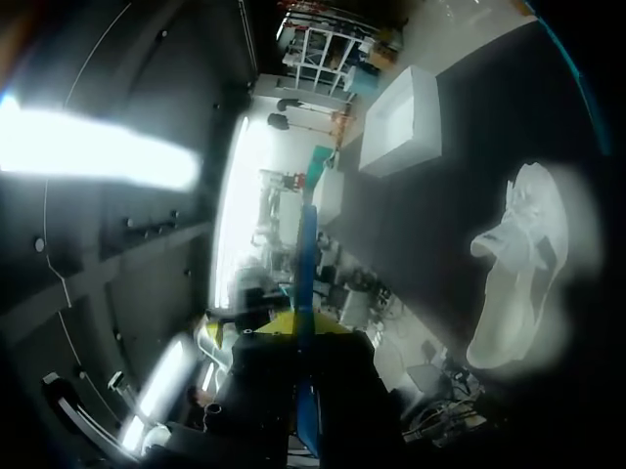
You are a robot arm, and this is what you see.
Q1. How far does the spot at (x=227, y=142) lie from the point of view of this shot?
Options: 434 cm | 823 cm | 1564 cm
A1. 434 cm

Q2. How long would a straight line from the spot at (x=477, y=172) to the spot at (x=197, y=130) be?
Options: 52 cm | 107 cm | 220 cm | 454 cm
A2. 454 cm

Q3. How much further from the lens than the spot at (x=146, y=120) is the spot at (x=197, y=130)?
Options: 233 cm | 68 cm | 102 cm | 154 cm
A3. 154 cm

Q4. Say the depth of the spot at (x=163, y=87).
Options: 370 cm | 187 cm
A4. 187 cm

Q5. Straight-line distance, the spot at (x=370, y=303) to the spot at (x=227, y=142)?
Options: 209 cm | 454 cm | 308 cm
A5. 454 cm

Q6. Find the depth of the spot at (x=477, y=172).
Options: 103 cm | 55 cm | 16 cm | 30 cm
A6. 30 cm

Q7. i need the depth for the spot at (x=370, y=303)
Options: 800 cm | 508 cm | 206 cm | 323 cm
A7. 206 cm

